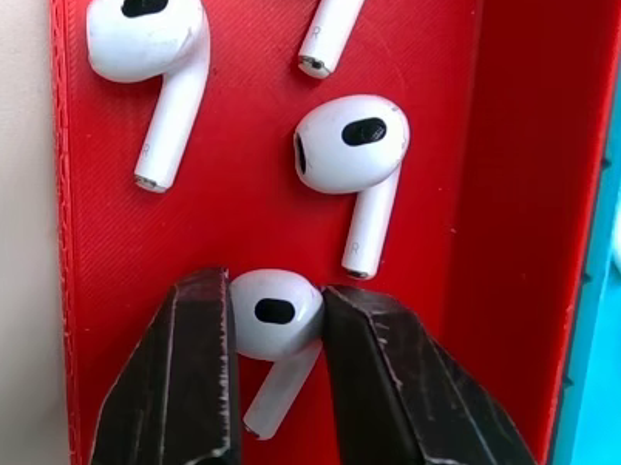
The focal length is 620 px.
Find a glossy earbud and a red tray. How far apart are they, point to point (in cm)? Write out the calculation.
Glossy earbud: pixel (352, 141), depth ≈ 9.3 cm
Red tray: pixel (490, 30), depth ≈ 10.0 cm
Gap across the image ≈ 3.1 cm
Depth gap = 10.0 − 9.3 = 0.7 cm
Distance = √(gap across the image² + depth gap²) = √(3.1² + 0.7²) = 3.2 cm
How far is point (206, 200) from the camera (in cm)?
10.2
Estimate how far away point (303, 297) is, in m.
0.092
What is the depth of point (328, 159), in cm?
9.6
